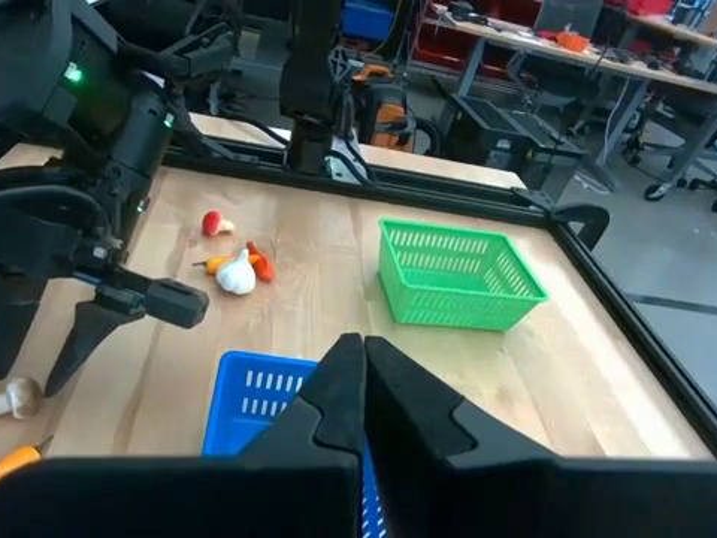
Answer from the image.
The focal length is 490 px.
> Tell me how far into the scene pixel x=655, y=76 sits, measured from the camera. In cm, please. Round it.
about 300 cm
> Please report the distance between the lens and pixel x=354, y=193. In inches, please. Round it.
about 26 in
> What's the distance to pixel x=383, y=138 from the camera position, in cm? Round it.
about 211 cm
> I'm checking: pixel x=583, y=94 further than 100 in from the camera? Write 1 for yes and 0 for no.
1
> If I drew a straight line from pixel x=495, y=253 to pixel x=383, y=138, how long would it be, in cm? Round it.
about 164 cm
